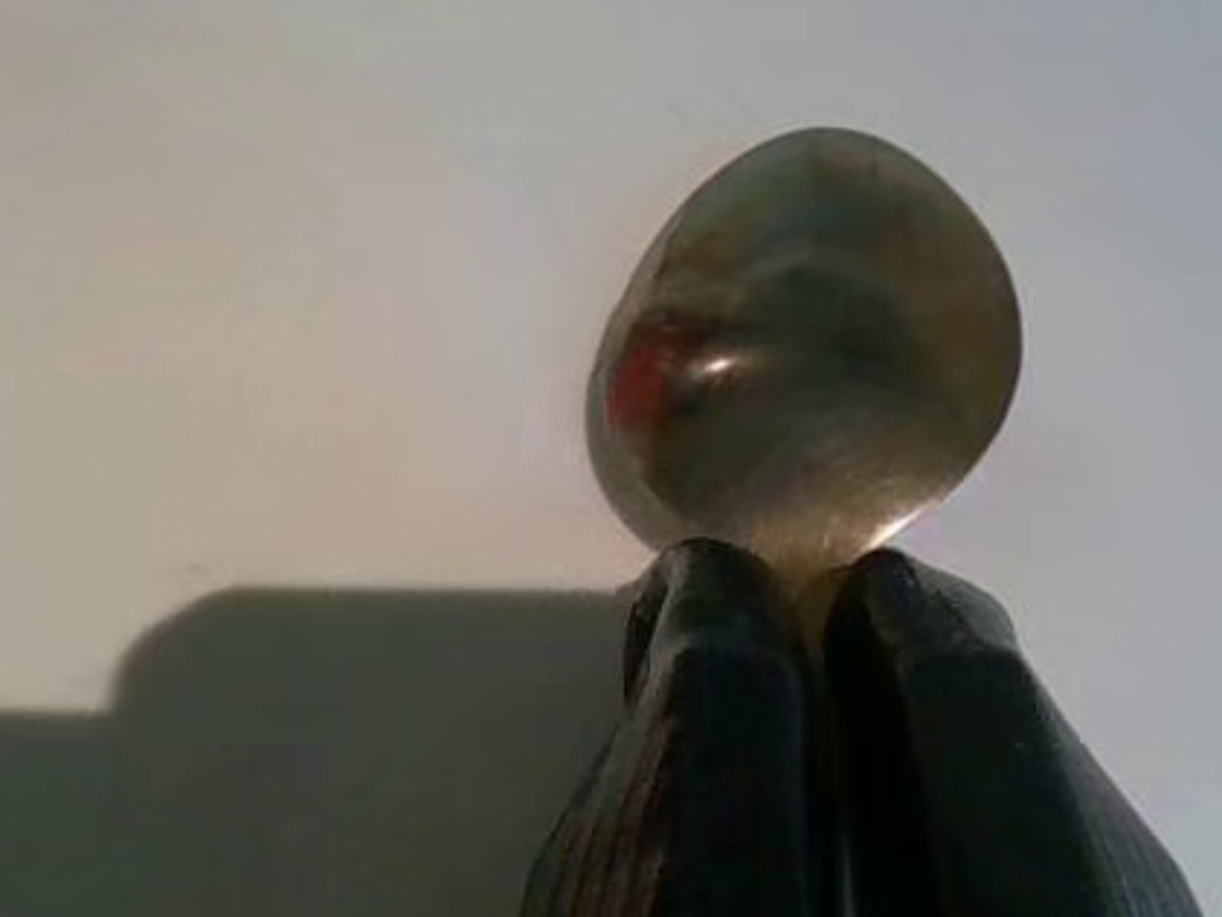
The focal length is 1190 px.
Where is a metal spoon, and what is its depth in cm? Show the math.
Location: (814, 338)
Edges: (634, 529), (962, 201)
Apparent size = √((962 − 634)² + (529 − 201)²) = 464 px
Actual size ≈ 5.2 cm
Distance from the camera = focal length × actual size / apparent size = 1190 × 5.2 / 464 = 13.3 cm
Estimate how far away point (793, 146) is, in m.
0.137
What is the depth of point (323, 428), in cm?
14.0
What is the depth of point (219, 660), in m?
0.120
